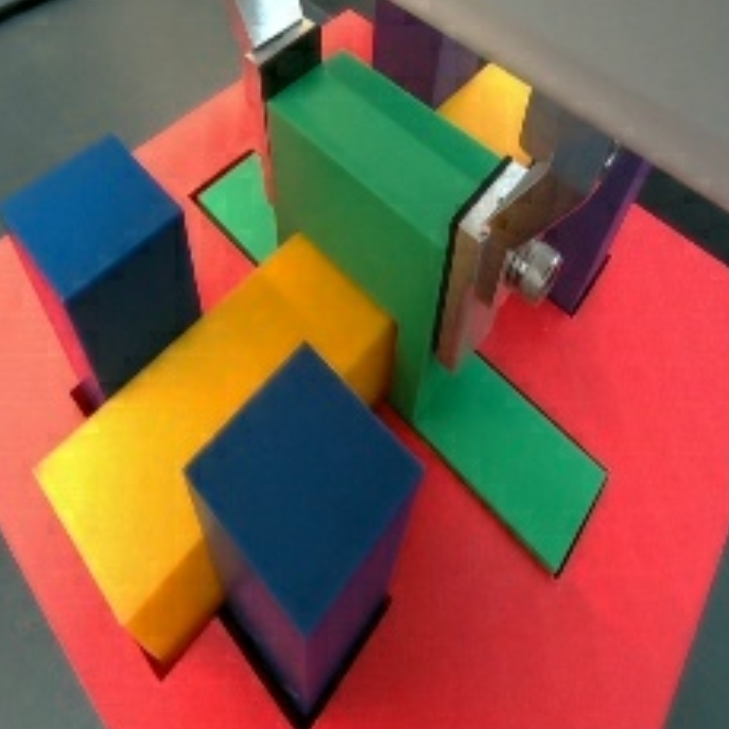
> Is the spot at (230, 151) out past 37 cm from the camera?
nope
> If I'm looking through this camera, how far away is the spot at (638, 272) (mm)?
194 mm
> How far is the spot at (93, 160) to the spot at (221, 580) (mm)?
81 mm
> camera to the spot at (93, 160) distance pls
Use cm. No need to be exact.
12 cm
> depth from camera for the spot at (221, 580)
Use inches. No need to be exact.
5 in
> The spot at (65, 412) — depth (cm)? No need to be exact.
15 cm
